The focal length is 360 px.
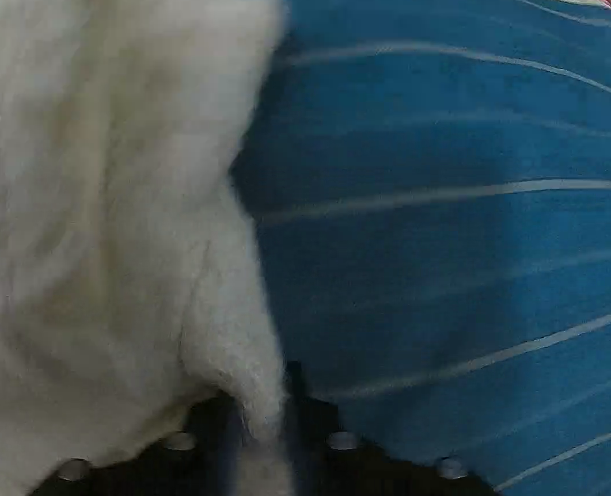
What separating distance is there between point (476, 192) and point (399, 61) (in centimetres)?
6.1

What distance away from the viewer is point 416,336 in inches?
4.67

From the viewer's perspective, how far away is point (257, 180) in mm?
120

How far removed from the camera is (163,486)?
0.058 meters

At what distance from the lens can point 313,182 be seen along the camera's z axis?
0.396 feet

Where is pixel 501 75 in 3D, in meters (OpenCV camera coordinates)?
(0.093, -0.081, 0.131)

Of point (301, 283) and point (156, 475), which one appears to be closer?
point (156, 475)

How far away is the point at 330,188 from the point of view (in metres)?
0.121

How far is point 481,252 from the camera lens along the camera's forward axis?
123mm

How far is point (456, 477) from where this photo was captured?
64 mm

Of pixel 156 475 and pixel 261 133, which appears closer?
pixel 156 475

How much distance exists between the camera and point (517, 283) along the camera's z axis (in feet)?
0.403

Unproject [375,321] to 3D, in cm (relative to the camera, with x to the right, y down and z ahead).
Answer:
(2.4, 2.5, 11.8)

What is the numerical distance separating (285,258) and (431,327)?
58 mm

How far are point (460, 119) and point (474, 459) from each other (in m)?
0.137

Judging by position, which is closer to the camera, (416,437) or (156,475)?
(156,475)

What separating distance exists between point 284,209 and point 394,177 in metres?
0.041

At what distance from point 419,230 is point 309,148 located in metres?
0.048

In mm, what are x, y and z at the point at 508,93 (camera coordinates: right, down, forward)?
(94, -72, 130)

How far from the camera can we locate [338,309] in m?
0.118

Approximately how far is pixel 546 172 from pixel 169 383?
0.171 meters
